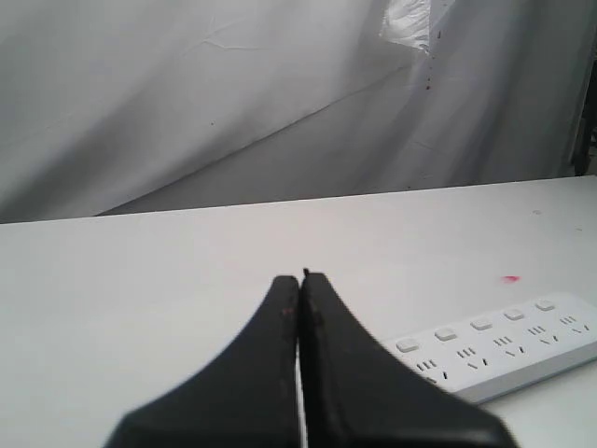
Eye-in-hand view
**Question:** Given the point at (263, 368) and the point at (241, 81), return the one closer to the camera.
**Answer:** the point at (263, 368)

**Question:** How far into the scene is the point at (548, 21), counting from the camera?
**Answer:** 41.5 in

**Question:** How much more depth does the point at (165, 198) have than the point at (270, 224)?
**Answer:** 9.5 in

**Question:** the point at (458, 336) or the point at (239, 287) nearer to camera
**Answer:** the point at (458, 336)

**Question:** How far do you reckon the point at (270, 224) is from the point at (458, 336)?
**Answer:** 12.2 in

